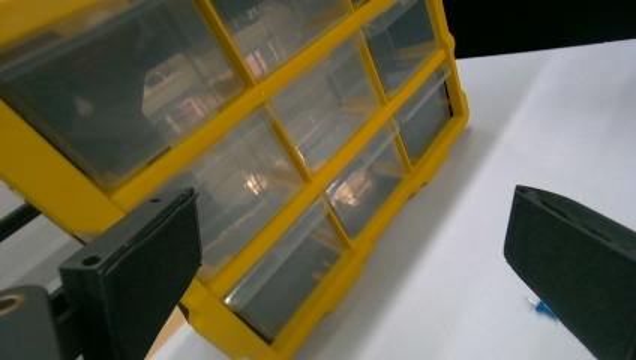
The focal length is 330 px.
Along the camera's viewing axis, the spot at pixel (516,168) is thirty-five centimetres out.
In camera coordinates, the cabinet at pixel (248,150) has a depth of twenty-four centimetres.
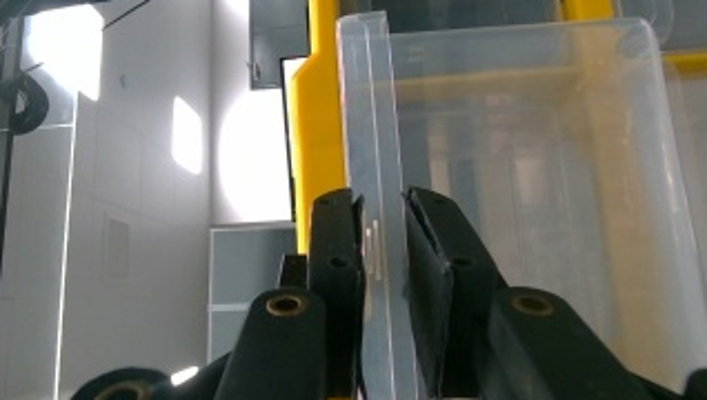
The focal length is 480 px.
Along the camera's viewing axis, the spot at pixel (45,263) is one hundred ninety-eight centimetres out.
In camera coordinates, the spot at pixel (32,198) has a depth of one hundred ninety-four centimetres.
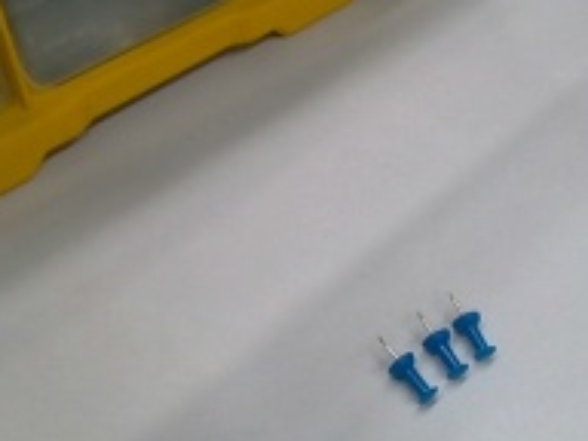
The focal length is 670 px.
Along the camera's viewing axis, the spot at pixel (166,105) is twenty-eight centimetres out.
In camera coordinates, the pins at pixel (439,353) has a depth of twenty centimetres.
